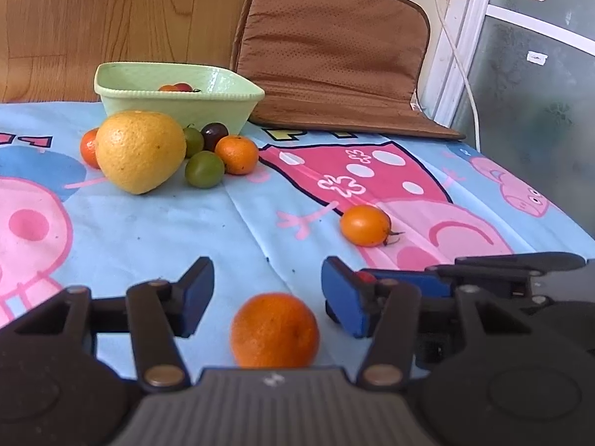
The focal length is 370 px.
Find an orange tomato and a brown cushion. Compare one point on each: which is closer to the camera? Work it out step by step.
Orange tomato: pixel (364, 225), depth ≈ 24.8 cm
Brown cushion: pixel (334, 51), depth ≈ 56.9 cm
Compare the depths: 24.8 < 56.9
Answer: orange tomato
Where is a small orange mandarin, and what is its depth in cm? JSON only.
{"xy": [274, 329], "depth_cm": 14.4}
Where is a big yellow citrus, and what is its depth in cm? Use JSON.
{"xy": [140, 150], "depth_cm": 22.6}
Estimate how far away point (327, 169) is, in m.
0.359
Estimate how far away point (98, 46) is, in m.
0.444
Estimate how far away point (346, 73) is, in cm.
60.0
